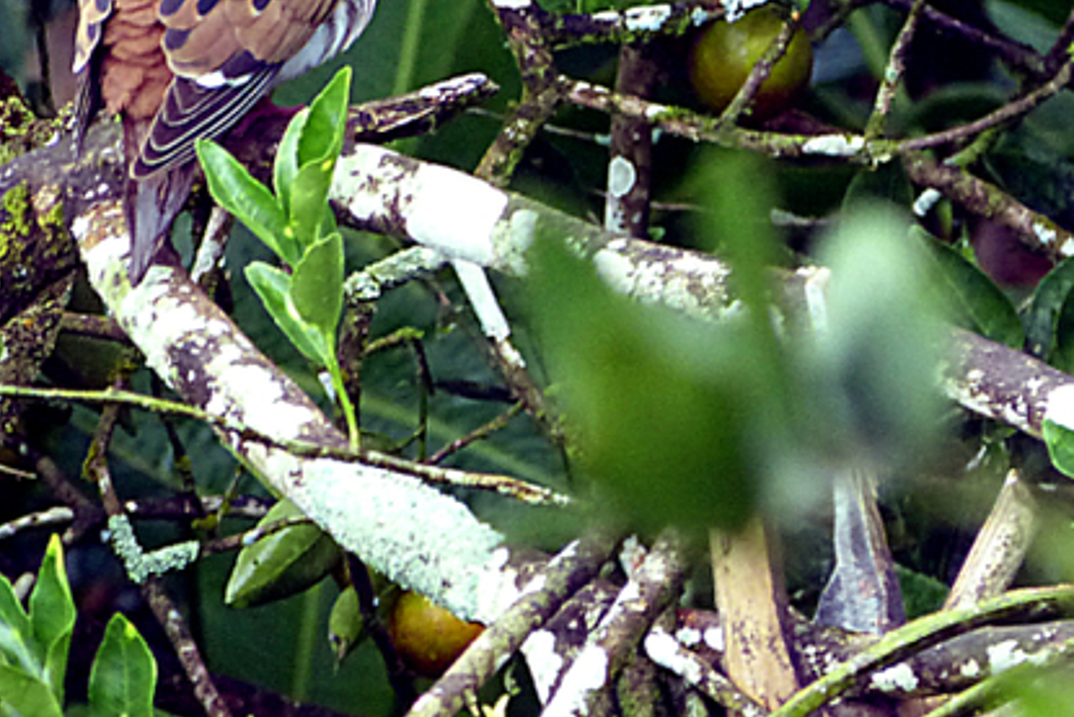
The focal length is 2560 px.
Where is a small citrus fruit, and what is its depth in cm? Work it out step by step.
Position in the image: (741, 58)
Endpoints: (687, 66), (813, 58)
Span in pixels = sqrt((813 - 687)^2 + (66 - 58)^2) = 126 px
Actual span: about 5.6 cm
Distance from the camera = focal length * actual span / span in pixels = 2560 * 5.6 / 126 = 113.8 cm
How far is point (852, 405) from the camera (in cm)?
50.3
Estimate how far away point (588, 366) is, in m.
0.492
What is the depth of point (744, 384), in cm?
49.7
